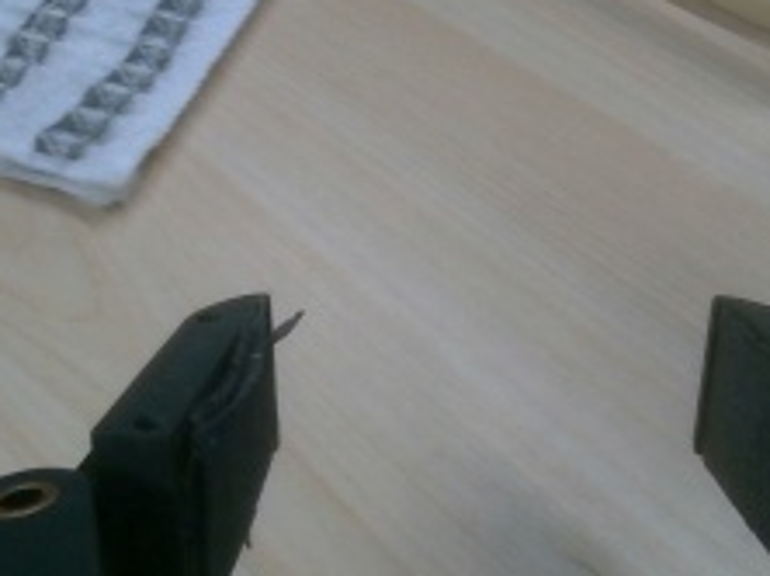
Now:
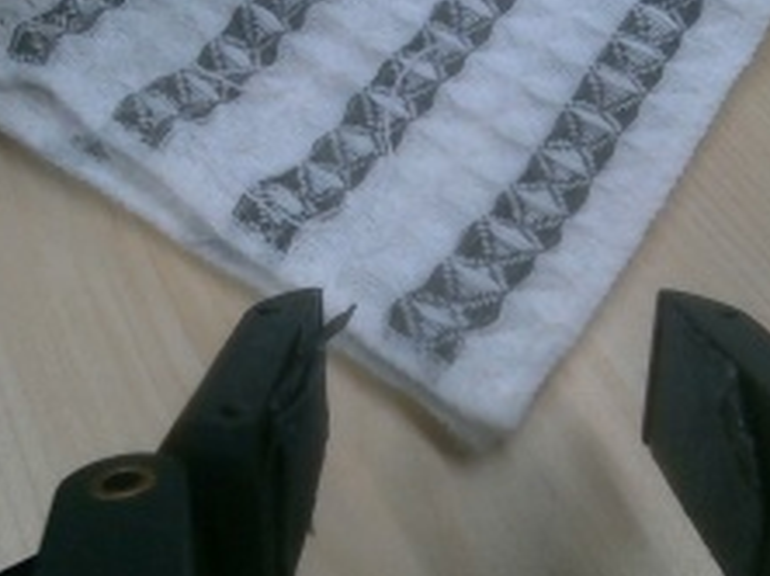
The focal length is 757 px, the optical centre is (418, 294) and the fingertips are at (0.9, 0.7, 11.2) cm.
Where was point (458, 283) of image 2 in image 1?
[82, 120]
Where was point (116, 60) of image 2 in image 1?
out of view
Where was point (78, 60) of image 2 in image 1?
out of view
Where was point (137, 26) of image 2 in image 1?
out of view
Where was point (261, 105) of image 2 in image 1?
out of view
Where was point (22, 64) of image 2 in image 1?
out of view
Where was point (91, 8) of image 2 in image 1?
out of view
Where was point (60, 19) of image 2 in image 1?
out of view
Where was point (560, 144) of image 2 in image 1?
[151, 35]
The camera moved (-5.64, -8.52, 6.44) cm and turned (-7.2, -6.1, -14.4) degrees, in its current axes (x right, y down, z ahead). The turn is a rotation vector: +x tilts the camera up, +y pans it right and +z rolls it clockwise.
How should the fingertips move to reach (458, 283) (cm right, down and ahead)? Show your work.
In image 1: (82, 120)
Lens distortion: small
Corrected for the turn = (82, 120) rotated by (7.2, 6.1, 14.4) degrees = (227, -44)
Shift in y = -44 - 283 = -327 px
Pixels from centre = -44 - 294 = -338 px
Depth = (focal length · move down - pixels from centre · move ahead) / shift = (757 · (-8.52) - (-338) · 6.44) / (-327) = (-6449.64 - (-2176.72)) / (-327) = -4272.92 / (-327) = 13.1 cm
Right of the camera = (x - centre x) · depth / focal length = (458 - 418) · 13.1 / 757 = 0.7 cm
Down from the camera = (y - centre y) · depth / focal length = (283 - 294) · 13.1 / 757 = -0.2 cm
From the fingertips = (right, down, depth) - fingertips = (0.7, -0.2, 13.1) - (0.9, 0.7, 11.2) = (-0.2, -0.9, 1.9) cm
Between the fingers? no
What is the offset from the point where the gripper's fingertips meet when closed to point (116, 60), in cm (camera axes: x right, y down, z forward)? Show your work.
In image 1: out of view, so can't triangulate
Estimated depth ≈ 14.9 cm
Right of the camera = (x - centre x) · depth / focal length = (116 - 418) · 14.9 / 757 = -5.9 cm
Down from the camera = (y - centre y) · depth / focal length = (60 - 294) · 14.9 / 757 = -4.6 cm
From the fingertips = (right, down, depth) - fingertips = (-5.9, -4.6, 14.9) - (0.9, 0.7, 11.2) = (-6.8, -5.3, 3.7) cm
Between the fingers? no
